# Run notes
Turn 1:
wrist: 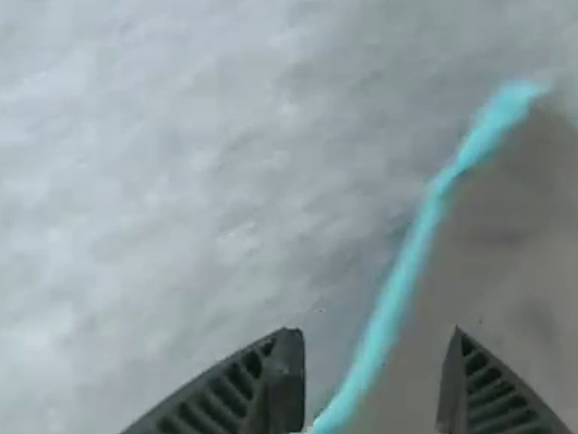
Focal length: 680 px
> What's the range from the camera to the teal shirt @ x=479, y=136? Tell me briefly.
19.8cm, roughly.
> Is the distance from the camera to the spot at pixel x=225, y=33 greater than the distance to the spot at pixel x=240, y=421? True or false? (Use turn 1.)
True.
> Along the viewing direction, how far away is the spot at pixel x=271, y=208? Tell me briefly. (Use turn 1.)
19.8cm from the camera.
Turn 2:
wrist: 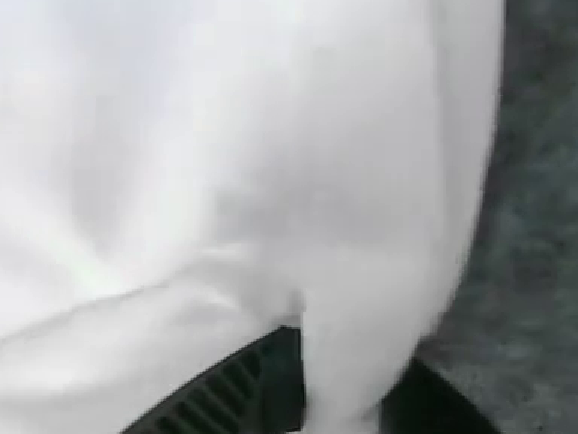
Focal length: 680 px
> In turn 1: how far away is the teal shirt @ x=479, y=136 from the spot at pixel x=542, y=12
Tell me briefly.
Roughly 4.1cm.
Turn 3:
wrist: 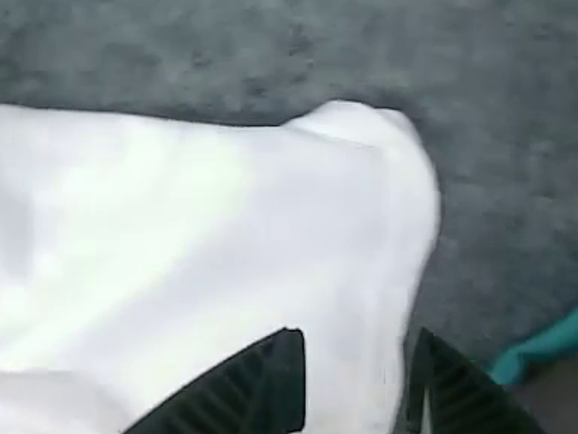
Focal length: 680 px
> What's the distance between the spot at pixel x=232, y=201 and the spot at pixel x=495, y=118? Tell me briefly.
The distance is about 11.2cm.
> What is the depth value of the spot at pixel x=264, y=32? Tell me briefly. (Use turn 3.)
Its depth is about 26.6cm.
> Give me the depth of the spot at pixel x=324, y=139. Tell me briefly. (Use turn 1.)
19.8cm.
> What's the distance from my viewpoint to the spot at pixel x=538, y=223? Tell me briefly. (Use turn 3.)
Close to 27.7cm.
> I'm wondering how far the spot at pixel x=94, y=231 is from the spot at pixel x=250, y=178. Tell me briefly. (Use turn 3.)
Estimated: 6.2cm.
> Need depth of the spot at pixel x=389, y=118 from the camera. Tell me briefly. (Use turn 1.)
I'd say 19.8cm.
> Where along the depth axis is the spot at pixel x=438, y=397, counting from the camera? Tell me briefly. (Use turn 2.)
It's roughly 10.7cm from the lens.
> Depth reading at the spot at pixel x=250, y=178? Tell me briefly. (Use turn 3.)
The depth is 26.9cm.
